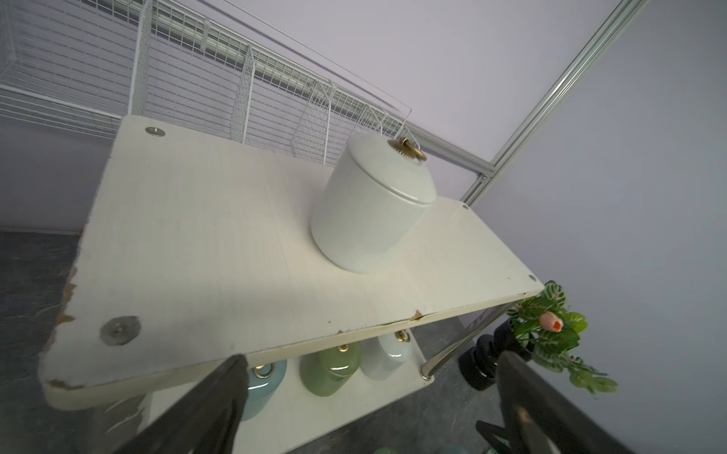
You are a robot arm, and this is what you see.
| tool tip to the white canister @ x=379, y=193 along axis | 8.5 cm |
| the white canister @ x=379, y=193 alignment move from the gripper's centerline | right 0.8 cm and up 3.3 cm |
